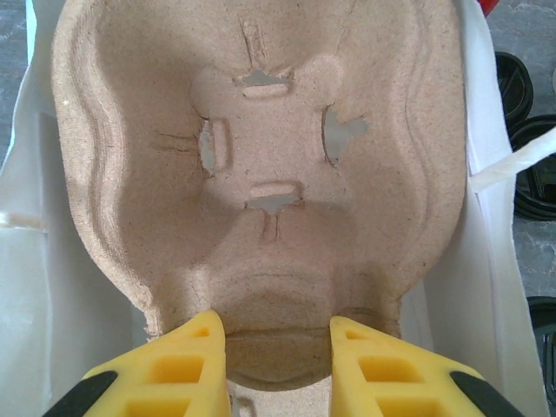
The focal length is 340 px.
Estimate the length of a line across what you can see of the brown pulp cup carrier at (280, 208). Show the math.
Actual size ≈ 9.8 cm
Endpoints: (70, 208), (460, 208)
Size in pixels = 460 - 70 = 390 px
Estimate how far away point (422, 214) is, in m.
0.08
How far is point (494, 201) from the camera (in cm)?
8.2
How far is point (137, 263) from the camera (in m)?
0.09
